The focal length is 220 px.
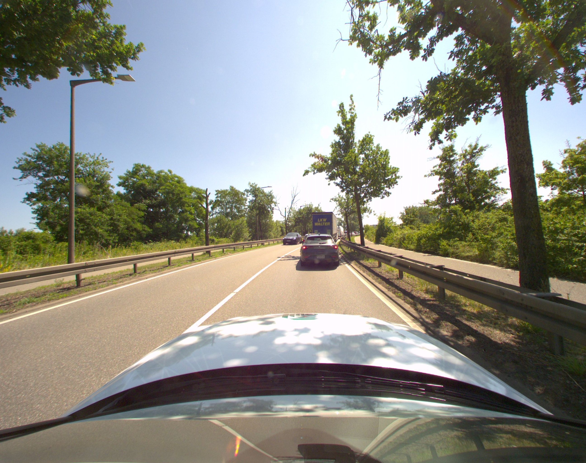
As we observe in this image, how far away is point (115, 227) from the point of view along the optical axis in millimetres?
21398

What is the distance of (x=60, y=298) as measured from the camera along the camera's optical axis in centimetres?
514

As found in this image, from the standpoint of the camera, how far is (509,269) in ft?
21.2

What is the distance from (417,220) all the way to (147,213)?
33913 mm

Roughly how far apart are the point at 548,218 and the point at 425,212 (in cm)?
916

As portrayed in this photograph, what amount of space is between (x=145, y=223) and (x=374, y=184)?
88.0 ft

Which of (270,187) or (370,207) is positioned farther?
(270,187)

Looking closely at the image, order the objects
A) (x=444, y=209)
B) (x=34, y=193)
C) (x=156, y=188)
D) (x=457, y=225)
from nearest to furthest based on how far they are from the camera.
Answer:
(x=457, y=225)
(x=444, y=209)
(x=34, y=193)
(x=156, y=188)

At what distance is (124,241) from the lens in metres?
25.9

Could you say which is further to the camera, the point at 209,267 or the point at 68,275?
the point at 209,267

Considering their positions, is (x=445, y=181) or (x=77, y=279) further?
(x=445, y=181)

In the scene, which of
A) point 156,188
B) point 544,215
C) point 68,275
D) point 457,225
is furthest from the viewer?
point 156,188

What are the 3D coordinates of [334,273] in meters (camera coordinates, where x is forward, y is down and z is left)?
(8.03, 1.55, -1.37)

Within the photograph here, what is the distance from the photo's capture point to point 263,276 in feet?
24.7

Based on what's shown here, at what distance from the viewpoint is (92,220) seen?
18656 millimetres

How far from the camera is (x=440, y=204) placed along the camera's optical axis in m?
13.2

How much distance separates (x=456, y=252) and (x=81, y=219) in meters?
26.0

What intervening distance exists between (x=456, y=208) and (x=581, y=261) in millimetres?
6216

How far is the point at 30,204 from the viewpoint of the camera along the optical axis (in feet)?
63.8

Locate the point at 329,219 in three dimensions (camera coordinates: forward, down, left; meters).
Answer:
(26.69, -1.25, -4.00)

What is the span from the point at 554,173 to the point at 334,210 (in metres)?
18.8

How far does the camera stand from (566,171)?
7.27m

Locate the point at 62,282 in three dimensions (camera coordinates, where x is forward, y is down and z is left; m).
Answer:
(6.71, 1.57, 7.20)
